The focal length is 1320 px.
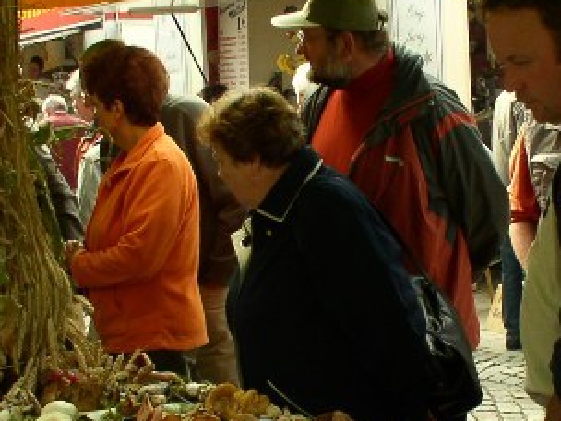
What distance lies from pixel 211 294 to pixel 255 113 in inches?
87.6

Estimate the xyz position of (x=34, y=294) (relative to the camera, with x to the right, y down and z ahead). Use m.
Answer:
(-0.64, 0.22, 3.50)

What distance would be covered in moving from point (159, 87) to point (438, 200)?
1.03m

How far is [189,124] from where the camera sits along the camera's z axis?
5637mm

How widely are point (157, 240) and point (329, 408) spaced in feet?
3.77

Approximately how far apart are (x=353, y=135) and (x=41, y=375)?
3.91 ft

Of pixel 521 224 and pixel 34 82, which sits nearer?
pixel 34 82

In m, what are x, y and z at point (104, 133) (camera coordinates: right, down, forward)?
(-0.59, -0.26, 4.48)

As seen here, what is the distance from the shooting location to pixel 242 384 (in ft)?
11.0

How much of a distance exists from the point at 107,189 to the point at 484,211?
122cm

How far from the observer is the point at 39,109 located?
3620 millimetres

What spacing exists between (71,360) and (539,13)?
1632 millimetres

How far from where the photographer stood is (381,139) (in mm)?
3872

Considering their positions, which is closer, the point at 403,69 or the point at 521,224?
the point at 403,69

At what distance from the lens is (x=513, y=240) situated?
5.64 metres

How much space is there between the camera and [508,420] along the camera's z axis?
6.45m

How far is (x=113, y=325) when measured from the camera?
169 inches

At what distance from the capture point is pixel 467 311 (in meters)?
4.09

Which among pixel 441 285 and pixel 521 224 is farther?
pixel 521 224

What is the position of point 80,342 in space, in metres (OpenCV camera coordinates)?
(-0.54, 0.36, 3.59)

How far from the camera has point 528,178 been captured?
5913 millimetres
